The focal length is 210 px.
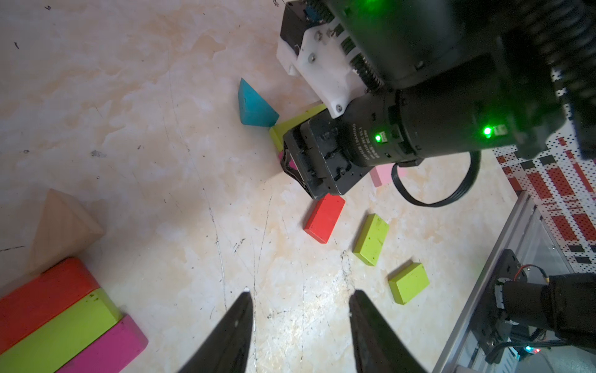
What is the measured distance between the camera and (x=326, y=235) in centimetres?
25.5

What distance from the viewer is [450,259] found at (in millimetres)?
355

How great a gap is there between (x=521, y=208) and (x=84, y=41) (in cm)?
80.6

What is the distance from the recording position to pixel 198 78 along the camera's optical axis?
0.249 meters

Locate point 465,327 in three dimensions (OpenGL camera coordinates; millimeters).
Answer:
(258, -211, -330)

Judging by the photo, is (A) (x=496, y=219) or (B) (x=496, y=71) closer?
(B) (x=496, y=71)

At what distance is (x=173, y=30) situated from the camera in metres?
0.249

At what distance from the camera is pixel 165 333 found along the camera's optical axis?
18.4 centimetres

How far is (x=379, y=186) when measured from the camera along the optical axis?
0.316 m

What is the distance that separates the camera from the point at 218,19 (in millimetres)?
278

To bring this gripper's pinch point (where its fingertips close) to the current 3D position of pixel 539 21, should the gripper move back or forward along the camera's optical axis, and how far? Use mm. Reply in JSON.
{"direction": "back", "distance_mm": 25}

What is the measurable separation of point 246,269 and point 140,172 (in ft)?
0.452

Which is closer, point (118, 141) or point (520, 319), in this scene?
point (118, 141)

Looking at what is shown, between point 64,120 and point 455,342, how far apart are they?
0.539m

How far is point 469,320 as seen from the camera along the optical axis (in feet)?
1.109

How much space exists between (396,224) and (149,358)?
32.1 cm

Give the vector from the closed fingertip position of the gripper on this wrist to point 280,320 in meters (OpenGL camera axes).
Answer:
(-0.022, -0.086, -0.130)

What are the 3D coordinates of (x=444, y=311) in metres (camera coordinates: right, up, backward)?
(0.221, -0.183, -0.323)

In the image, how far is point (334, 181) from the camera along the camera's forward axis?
0.175 meters

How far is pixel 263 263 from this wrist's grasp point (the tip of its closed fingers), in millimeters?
145

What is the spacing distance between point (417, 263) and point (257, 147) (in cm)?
28.0

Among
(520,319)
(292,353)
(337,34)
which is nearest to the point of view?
(337,34)

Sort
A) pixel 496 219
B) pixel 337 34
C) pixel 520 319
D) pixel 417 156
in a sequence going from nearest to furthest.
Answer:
pixel 417 156 → pixel 337 34 → pixel 520 319 → pixel 496 219

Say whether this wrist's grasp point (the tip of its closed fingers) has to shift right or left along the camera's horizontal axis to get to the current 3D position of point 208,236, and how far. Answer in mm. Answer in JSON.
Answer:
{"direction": "left", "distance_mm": 96}

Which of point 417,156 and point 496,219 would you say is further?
point 496,219

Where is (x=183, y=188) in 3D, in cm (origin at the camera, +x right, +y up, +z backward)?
(-12.2, -0.4, -21.6)

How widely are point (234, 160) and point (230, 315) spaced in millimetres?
188
